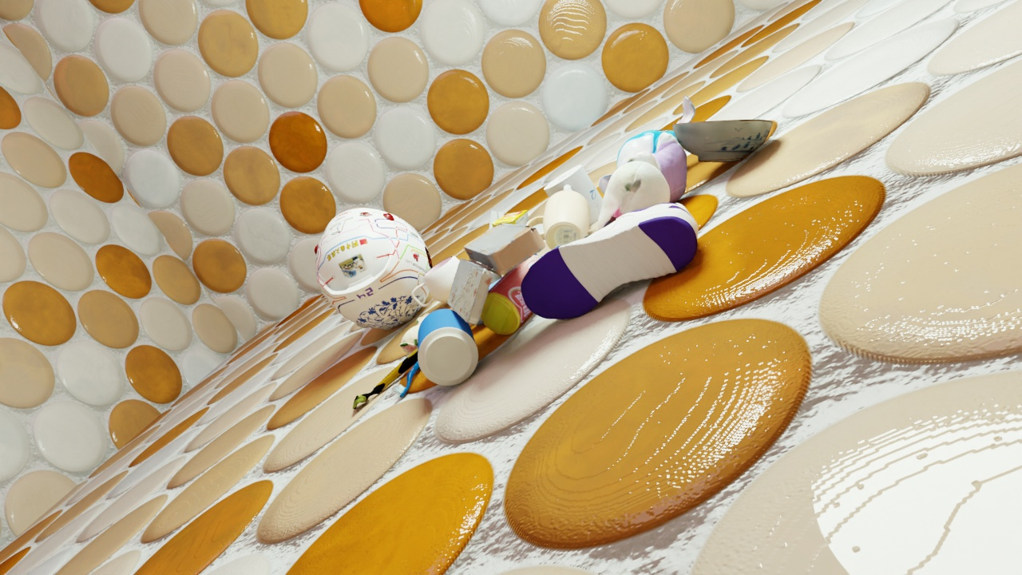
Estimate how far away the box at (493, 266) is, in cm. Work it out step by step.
Endpoints: (524, 225), (453, 310)
True size ~ 15.3 cm
Apparent size = sqrt((524 - 453)**2 + (310 - 225)**2) = 111 px
Focal length ~ 730 px
Depth = focal length * true size / apparent size = 730 * 15.3 / 111 = 100.6 cm
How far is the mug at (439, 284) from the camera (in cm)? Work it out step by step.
Endpoints: (456, 256), (422, 306)
True size ~ 12.0 cm
Apparent size = sqrt((456 - 422)**2 + (306 - 256)**2) = 60 px
Depth = focal length * true size / apparent size = 730 * 12.0 / 60 = 146.0 cm
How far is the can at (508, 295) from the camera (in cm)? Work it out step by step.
Endpoints: (537, 255), (492, 332)
True size ~ 12.8 cm
Apparent size = sqrt((537 - 492)**2 + (332 - 255)**2) = 89 px
Depth = focal length * true size / apparent size = 730 * 12.8 / 89 = 105.0 cm
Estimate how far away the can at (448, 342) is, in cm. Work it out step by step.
Endpoints: (447, 308), (447, 386)
True size ~ 10.7 cm
Apparent size = 386 - 308 = 78 px
Depth = focal length * true size / apparent size = 730 * 10.7 / 78 = 100.1 cm
